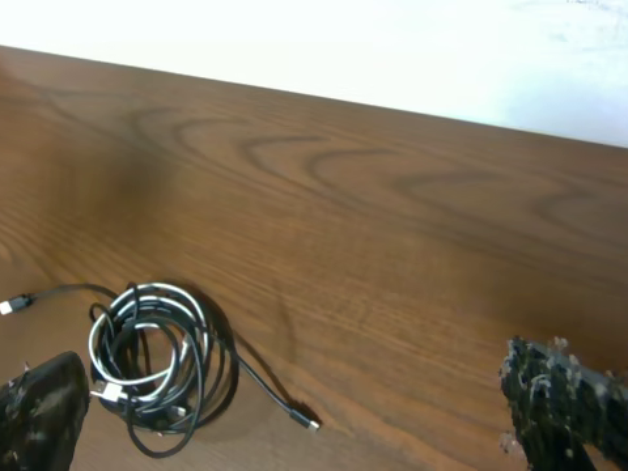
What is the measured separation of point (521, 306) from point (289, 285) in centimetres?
20.5

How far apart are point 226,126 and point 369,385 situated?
36.5 centimetres

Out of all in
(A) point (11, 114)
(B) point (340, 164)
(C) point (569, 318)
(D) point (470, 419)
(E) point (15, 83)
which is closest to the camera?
(D) point (470, 419)

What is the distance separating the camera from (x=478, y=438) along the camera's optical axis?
32.6 centimetres

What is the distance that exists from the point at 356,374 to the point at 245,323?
0.114 metres

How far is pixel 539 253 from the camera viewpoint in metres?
0.393

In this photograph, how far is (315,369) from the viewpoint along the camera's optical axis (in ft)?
1.218

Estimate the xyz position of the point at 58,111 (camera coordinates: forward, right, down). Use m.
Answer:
(0.636, -0.402, -0.194)

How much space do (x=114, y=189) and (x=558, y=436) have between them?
21.42 inches

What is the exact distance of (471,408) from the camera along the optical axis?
0.337 m

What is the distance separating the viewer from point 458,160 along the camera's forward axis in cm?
45.8

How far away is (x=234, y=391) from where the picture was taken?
37.2 centimetres

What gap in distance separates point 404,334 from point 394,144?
8.55 inches

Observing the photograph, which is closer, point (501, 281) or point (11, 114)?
point (501, 281)

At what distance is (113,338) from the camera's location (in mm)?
392

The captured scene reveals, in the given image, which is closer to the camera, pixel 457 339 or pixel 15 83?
pixel 457 339

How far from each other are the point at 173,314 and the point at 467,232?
0.292 meters

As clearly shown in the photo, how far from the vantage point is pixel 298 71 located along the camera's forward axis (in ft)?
1.698

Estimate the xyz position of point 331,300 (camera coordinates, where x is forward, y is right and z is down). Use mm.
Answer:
(402, 16, 61)

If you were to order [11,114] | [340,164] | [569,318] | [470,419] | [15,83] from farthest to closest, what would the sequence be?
[15,83]
[11,114]
[340,164]
[569,318]
[470,419]

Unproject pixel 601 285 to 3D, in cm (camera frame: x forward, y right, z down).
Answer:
(36.9, 23.9, 4.2)

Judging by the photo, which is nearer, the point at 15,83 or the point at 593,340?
the point at 593,340

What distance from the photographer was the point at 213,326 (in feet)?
1.334
